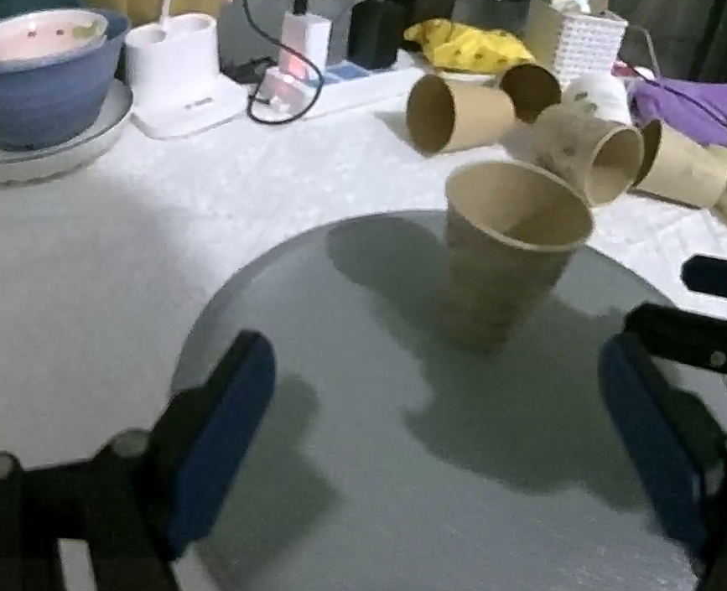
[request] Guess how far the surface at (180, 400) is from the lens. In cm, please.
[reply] 9.4
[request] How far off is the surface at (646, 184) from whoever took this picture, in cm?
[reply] 39.1
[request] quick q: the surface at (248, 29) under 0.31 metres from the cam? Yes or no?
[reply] No
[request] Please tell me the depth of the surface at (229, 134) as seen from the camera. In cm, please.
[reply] 41.0
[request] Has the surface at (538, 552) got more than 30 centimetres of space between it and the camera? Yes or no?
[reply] No
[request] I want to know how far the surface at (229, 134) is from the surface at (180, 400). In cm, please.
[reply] 36.1
